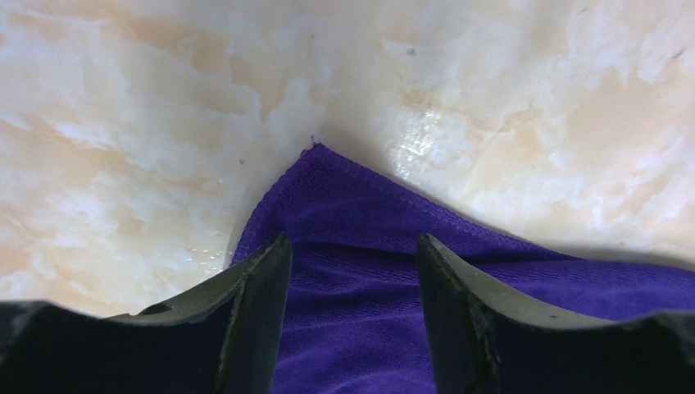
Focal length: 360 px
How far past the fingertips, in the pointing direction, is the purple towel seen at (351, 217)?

1.4 cm

